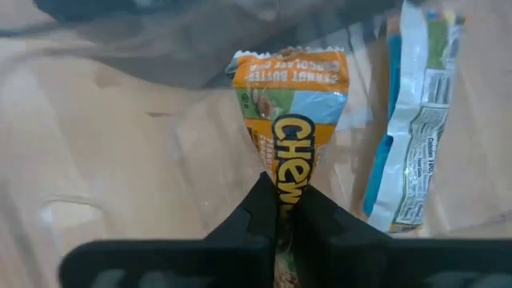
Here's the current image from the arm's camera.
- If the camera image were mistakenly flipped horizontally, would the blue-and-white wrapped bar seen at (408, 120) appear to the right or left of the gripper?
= left
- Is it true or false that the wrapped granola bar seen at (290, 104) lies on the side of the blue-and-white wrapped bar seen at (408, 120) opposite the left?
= false
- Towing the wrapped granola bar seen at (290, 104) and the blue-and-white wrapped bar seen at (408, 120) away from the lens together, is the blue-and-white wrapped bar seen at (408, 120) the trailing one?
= no
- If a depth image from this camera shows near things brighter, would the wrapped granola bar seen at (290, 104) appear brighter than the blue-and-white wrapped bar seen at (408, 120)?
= yes
